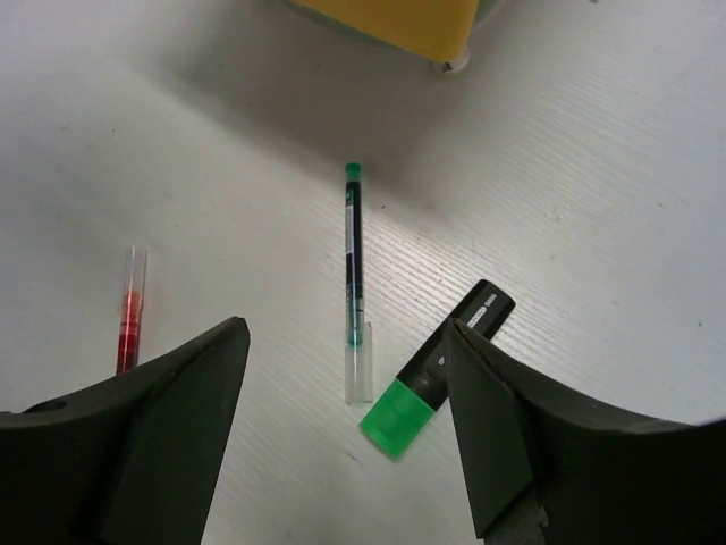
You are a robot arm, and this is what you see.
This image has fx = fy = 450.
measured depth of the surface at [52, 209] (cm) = 30.0
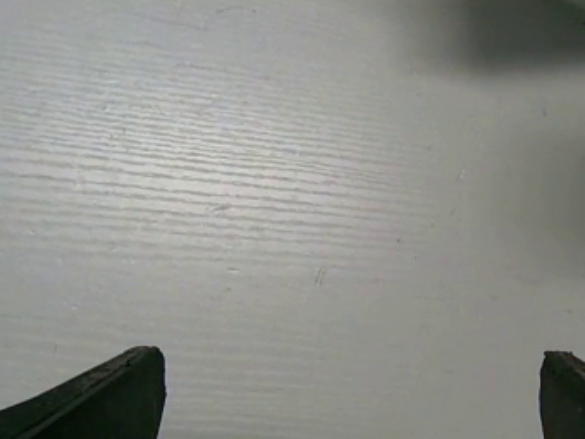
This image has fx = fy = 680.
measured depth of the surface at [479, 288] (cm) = 30.1
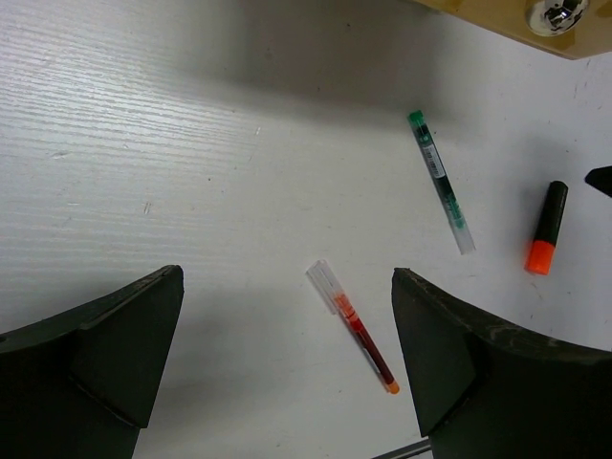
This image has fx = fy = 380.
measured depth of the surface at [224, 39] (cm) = 22.3
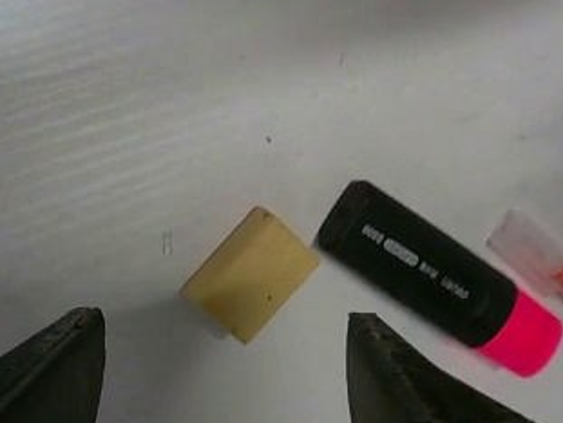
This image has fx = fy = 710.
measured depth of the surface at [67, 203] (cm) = 17.5
